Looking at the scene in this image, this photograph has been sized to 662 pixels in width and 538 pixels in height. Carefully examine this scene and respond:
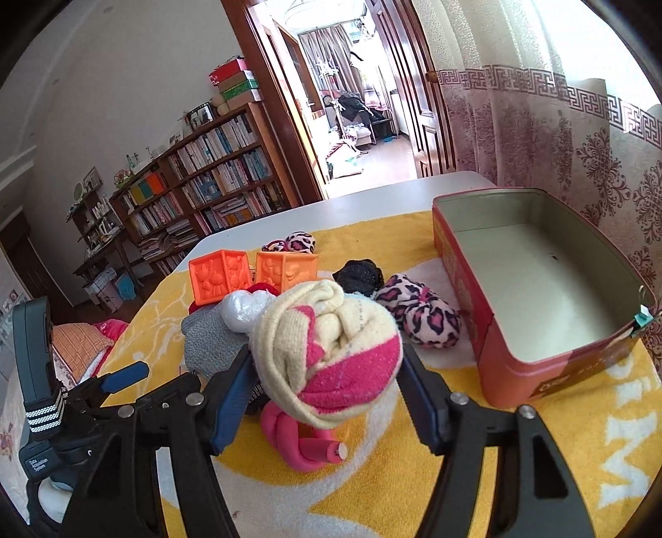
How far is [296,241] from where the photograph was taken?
373 mm

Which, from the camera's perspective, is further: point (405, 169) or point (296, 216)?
point (405, 169)

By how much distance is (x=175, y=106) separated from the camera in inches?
50.42

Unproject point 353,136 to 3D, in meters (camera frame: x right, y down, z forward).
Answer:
(0.450, -2.382, 3.643)

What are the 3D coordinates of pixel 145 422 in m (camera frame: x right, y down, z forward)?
(-0.061, 0.048, 0.060)

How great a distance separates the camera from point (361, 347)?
0.300ft

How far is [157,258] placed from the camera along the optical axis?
6.440 ft

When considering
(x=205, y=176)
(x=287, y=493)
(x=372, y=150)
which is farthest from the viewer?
(x=372, y=150)

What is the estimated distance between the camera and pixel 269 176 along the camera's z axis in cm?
151.3

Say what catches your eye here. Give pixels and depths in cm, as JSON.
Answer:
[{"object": "black sock", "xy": [358, 275], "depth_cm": 24.2}, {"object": "yellow towel", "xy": [414, 476], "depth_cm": 12.2}, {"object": "red tin", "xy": [497, 364], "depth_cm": 12.3}]

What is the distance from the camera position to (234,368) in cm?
9.2

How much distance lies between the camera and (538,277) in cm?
20.0

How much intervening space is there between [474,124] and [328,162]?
9.514ft

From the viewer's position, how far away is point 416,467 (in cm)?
12.6

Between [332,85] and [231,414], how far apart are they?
4919mm

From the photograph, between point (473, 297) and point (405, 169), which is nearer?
point (473, 297)

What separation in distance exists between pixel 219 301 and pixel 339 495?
220mm

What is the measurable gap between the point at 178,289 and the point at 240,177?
1330mm
